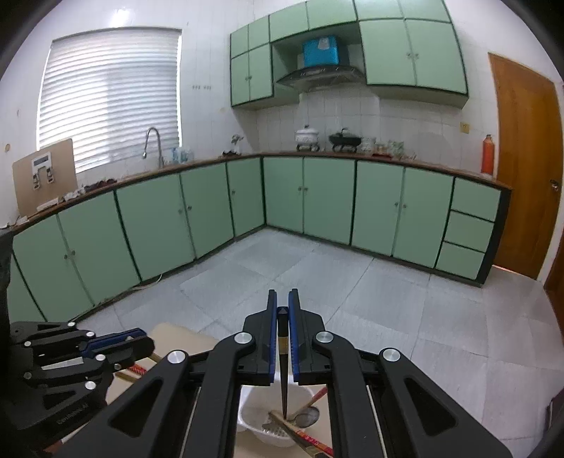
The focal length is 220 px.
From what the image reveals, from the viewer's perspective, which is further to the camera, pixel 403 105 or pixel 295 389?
pixel 403 105

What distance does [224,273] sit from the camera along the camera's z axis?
1528 millimetres

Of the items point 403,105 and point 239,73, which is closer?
point 403,105

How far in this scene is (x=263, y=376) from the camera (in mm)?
63

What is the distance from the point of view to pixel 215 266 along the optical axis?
1621mm

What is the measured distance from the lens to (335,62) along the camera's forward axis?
1373 millimetres

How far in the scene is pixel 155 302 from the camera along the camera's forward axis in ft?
3.957

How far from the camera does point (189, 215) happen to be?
1.493 metres

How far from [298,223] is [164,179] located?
1.231 metres

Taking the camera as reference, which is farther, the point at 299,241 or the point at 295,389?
the point at 299,241

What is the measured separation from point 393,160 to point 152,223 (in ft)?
5.563

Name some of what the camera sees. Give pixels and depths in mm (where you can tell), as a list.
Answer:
- metal spoon (307,418): 162 mm
- black chopstick (283,380)

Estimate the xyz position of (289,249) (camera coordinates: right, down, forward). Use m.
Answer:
(0.064, 0.079, 1.850)

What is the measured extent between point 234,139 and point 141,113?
1060 mm

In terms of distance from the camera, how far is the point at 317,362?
0.070 meters

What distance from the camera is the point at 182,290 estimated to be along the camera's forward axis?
4.374ft

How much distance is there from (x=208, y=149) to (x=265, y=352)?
2.337 meters

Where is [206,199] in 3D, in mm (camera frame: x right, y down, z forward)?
(-586, -312, 1594)
